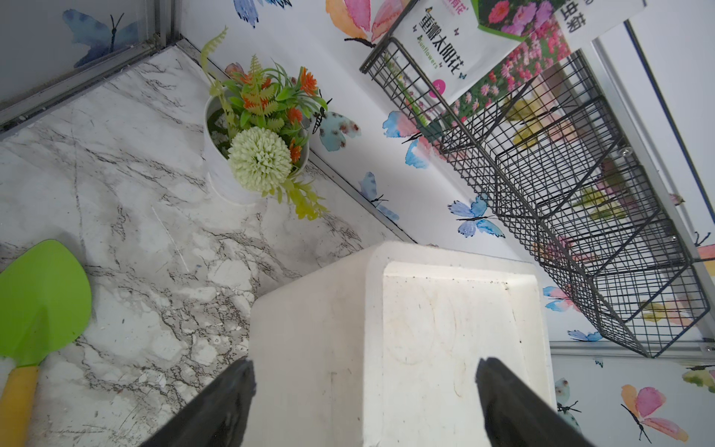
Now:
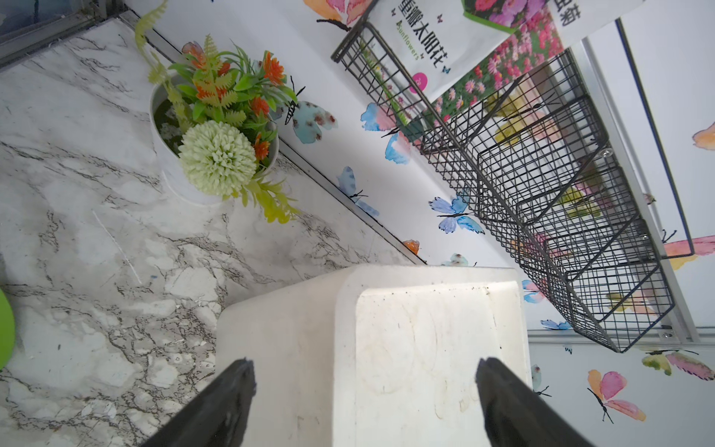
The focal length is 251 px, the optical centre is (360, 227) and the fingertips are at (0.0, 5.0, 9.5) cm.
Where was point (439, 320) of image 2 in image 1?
[458, 306]
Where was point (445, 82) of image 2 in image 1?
[462, 86]
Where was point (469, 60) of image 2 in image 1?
[483, 66]
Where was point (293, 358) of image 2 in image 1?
[326, 324]
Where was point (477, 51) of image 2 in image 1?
[491, 59]
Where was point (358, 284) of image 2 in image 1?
[384, 256]
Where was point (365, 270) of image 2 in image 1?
[391, 245]
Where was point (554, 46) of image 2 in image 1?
[562, 50]
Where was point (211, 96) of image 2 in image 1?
[256, 106]
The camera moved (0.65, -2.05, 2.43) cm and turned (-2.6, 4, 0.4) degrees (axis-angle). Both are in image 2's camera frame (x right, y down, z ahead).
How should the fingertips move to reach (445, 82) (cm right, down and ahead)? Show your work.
In image 1: (462, 86)
Lens distortion: small
Without the rotation = (462, 86) rotated by (2.6, -4, -0.4) degrees = (444, 74)
Parallax in y = 74 - 82 = -8 px, too small to triangulate
Depth ~ 21.0 cm
Right of the camera ~ 7.1 cm
Down from the camera ~ -11.4 cm
Offset = (right, down, depth) - fingertips = (7.1, -11.4, 21.0) - (0.0, 5.0, 9.5) = (7.1, -16.4, 11.5) cm
Would the fingertips close on that exact spot? no
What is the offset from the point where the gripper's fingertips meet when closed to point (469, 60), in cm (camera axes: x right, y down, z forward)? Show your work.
In image 1: (483, 66)
Lens distortion: small
Without the rotation = (483, 66) rotated by (2.6, -4, -0.4) degrees = (464, 54)
Parallax in y = 54 - 60 = -6 px, too small to triangulate
Depth ~ 20.1 cm
Right of the camera ~ 8.7 cm
Down from the camera ~ -12.6 cm
Offset = (right, down, depth) - fingertips = (8.7, -12.6, 20.1) - (0.0, 5.0, 9.5) = (8.7, -17.6, 10.6) cm
Would the fingertips close on that exact spot? no
